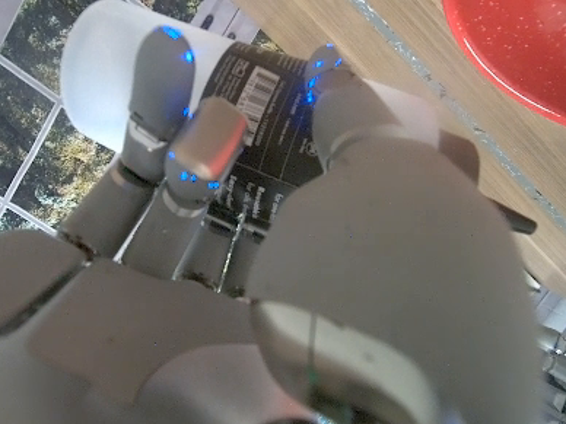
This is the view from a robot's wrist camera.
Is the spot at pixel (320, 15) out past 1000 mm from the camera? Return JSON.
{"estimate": false}

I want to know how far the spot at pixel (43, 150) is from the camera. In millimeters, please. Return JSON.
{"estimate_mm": 512}

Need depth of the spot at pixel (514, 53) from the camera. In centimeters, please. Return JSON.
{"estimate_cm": 20.9}

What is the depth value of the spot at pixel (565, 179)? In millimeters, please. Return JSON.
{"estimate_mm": 378}

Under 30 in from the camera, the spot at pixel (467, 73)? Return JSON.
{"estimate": true}

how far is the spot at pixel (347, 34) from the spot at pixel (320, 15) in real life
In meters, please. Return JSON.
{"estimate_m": 0.041}

